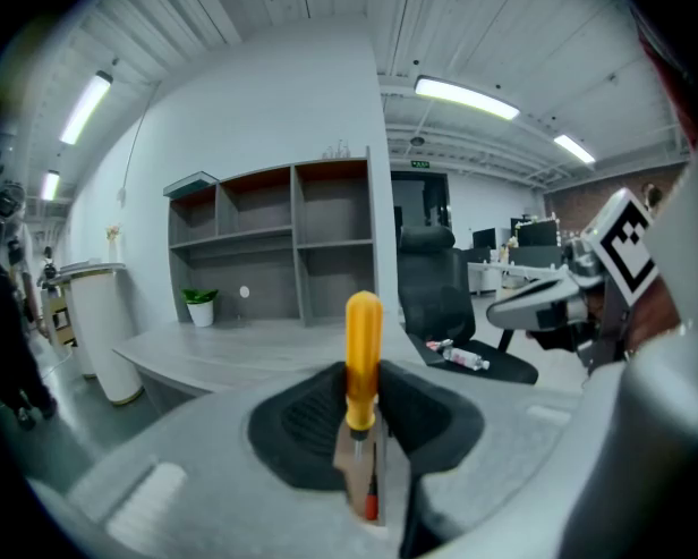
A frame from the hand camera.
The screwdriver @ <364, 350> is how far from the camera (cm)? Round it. About 9 cm.
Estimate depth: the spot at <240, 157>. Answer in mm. About 578 mm.
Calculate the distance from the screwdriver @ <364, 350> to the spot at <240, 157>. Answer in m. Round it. About 0.89 m.
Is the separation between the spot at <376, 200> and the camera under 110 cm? Yes.
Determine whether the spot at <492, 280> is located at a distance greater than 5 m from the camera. No.
